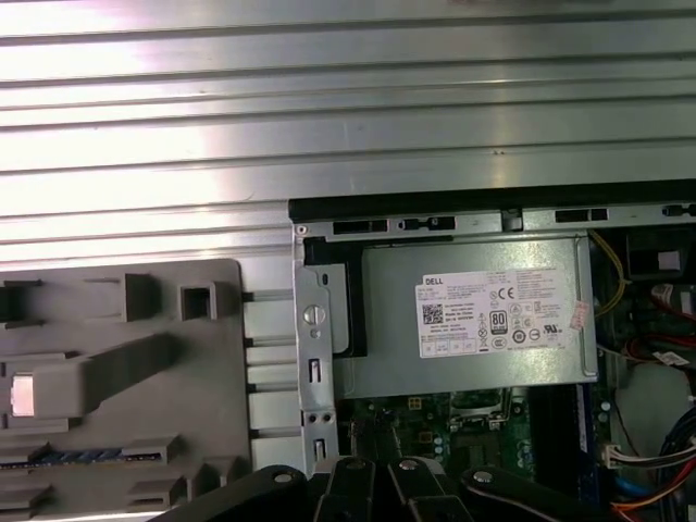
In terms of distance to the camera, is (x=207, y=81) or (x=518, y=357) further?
(x=207, y=81)

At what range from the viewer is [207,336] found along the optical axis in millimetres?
370

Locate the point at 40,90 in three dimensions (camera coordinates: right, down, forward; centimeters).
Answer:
(-27.5, -15.7, 37.9)

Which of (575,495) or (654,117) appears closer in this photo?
(575,495)

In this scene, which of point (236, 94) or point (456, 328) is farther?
point (236, 94)

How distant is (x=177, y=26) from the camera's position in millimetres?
383

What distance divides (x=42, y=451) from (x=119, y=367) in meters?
0.158

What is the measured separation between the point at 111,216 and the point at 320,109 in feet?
0.684

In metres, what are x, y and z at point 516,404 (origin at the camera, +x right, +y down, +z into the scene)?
(0.142, 0.116, 0.361)

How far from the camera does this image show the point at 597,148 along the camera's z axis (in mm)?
390

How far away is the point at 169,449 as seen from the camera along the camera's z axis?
348 millimetres

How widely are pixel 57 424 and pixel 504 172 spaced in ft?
1.444

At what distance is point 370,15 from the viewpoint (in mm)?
387

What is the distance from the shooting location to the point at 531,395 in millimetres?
364

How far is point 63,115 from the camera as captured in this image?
379 millimetres

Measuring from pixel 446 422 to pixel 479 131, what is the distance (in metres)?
0.257

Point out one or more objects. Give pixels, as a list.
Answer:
- cpu (24, 394)

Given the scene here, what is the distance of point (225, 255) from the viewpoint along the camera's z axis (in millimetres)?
378
